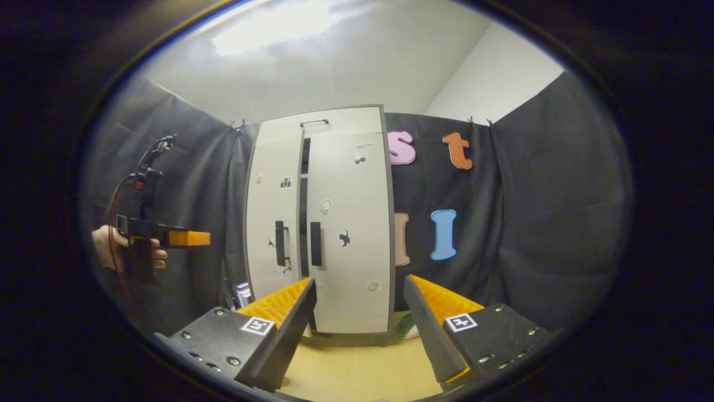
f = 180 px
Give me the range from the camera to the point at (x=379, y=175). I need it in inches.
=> Around 21.8 inches
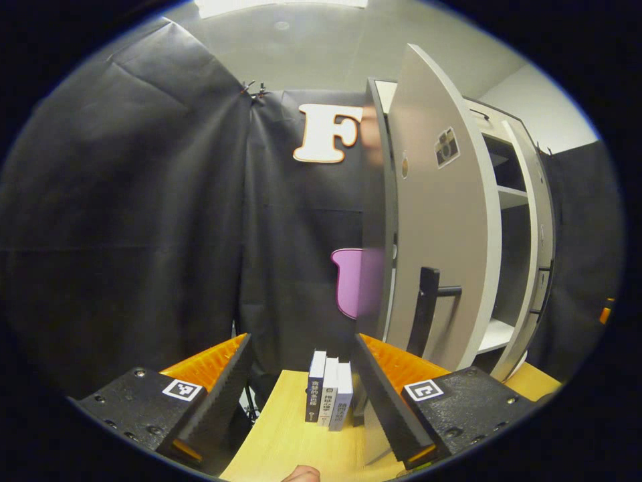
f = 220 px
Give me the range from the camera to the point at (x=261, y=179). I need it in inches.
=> Around 27.2 inches
